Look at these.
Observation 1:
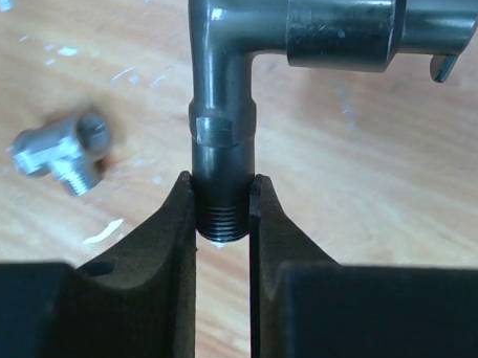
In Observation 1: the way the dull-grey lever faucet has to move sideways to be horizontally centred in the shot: left.
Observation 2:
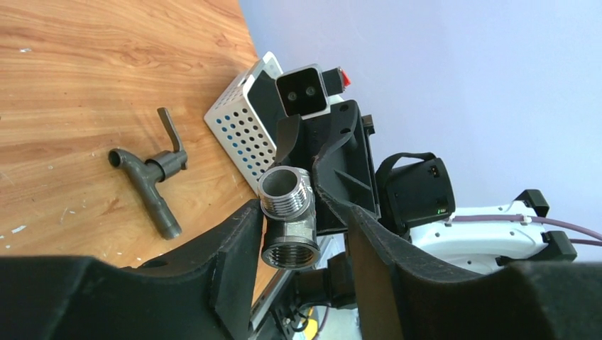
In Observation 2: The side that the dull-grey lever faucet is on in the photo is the left.
